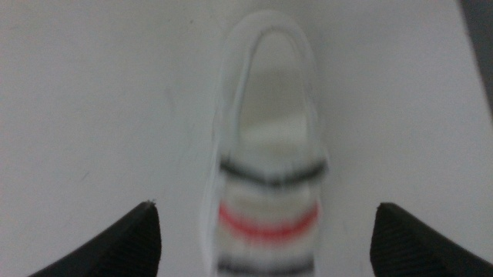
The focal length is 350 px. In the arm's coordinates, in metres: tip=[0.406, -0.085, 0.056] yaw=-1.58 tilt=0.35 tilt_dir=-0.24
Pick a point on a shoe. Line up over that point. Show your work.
Shoe: pixel (268, 177)
Spot straight below the gripper: (252, 211)
Offset right in the image ≈ 0.007 m
Offset up in the image ≈ 0.015 m
Image right, in the arm's axes = (cos(yaw), sin(yaw)) = (cos(-1.58), sin(-1.58)) = (-0.009, -1.000)
Image up, in the arm's axes = (-sin(yaw), cos(yaw)) = (1.000, -0.009)
Move = offset right × image right + offset up × image up = 0.007 × (-0.009, -1.000) + 0.015 × (1.000, -0.009) = (0.015, -0.007) m
Target = tip + move = (0.406, -0.085) + (0.015, -0.007) = (0.421, -0.092) m
Length of the move = √(0.015² + (-0.007)²) = 0.017 m
Already lined up (within 0.02 m)? 0.017 < 0.02, so yes
